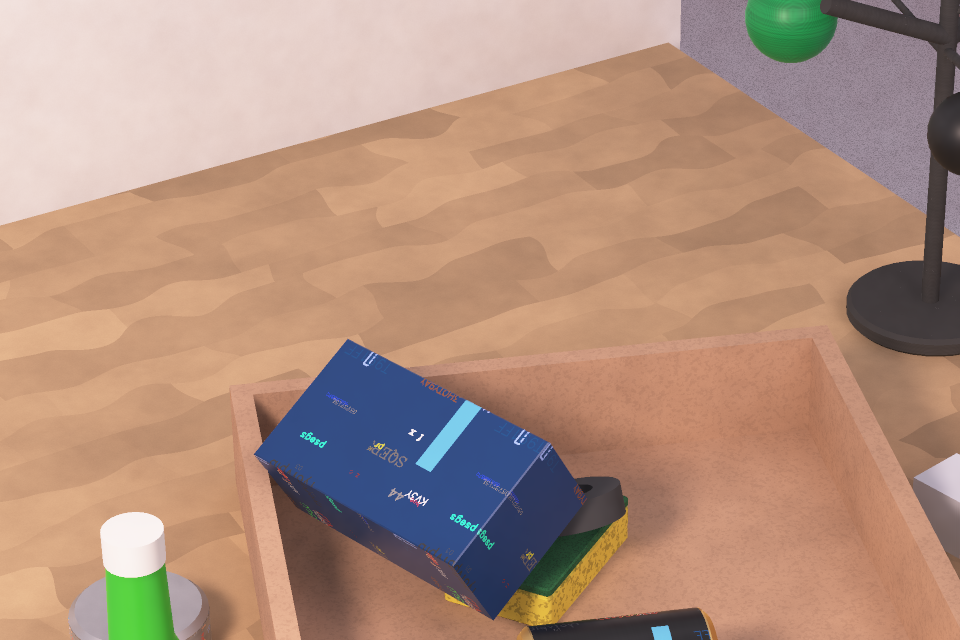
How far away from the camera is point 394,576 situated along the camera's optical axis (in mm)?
1929

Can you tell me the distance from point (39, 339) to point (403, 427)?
431 mm

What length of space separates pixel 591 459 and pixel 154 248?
0.439 metres

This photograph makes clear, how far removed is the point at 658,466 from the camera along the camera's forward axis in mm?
2032

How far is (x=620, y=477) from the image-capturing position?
2.021 metres

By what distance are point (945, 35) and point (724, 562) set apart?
407 millimetres

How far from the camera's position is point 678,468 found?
202.9 cm

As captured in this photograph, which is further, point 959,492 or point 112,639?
point 959,492

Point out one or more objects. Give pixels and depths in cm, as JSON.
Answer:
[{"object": "box", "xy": [422, 477], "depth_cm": 183.1}]

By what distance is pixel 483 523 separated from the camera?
5.884ft

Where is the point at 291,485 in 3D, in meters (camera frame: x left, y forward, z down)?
(0.117, 1.895, 0.102)

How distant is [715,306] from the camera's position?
221.6 cm

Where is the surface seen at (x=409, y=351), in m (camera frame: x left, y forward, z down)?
(0.050, 2.169, 0.022)

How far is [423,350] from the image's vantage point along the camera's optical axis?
2.170 metres

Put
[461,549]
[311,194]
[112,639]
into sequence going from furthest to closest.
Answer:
[311,194] → [461,549] → [112,639]

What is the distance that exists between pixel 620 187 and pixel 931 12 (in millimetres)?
1943

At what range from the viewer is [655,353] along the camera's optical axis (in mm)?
2017
